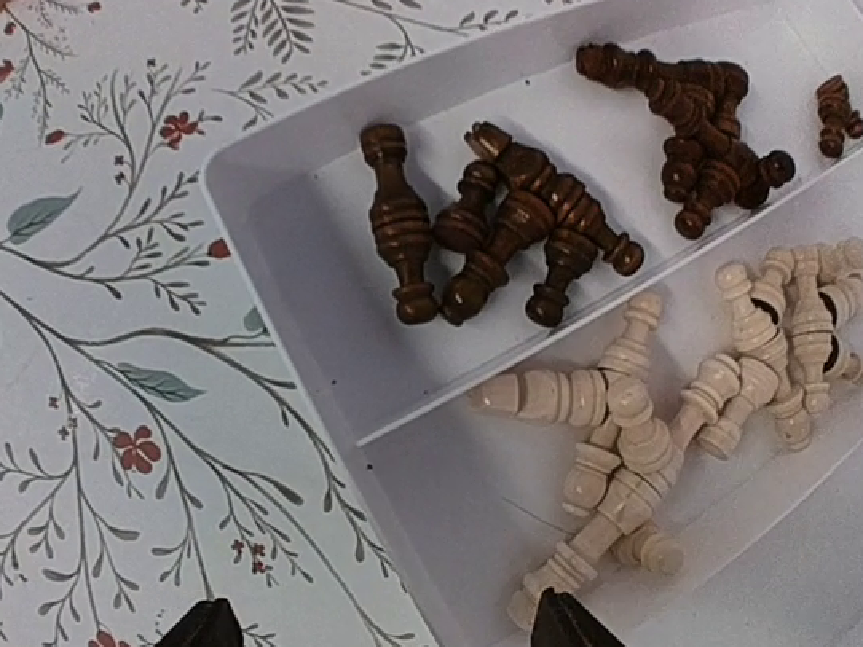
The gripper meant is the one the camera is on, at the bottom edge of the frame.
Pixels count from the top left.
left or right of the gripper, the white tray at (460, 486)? Right
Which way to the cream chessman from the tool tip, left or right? Right
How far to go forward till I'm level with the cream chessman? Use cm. 6.3 centimeters
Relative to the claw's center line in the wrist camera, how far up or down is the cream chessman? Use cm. 2.1 centimeters up
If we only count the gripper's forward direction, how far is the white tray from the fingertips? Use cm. 5.9 centimeters
